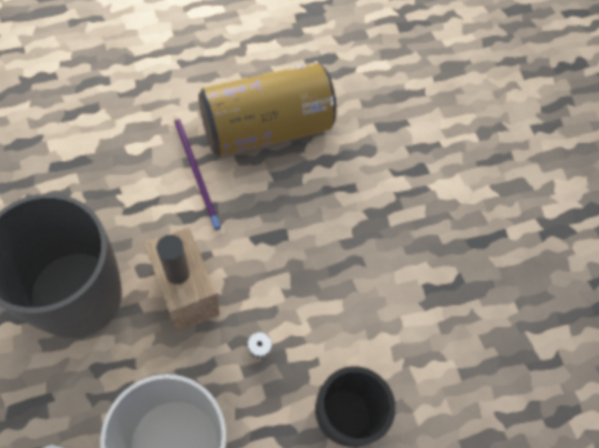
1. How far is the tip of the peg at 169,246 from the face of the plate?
Approximately 5.2 centimeters
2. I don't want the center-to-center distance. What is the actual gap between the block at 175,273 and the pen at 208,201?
Approximately 2.9 centimeters
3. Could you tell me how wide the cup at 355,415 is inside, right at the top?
Approximately 4.9 centimeters
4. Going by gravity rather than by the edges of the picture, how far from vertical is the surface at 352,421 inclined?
Approximately 90°
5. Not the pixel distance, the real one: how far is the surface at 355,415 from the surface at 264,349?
Approximately 9.2 centimeters
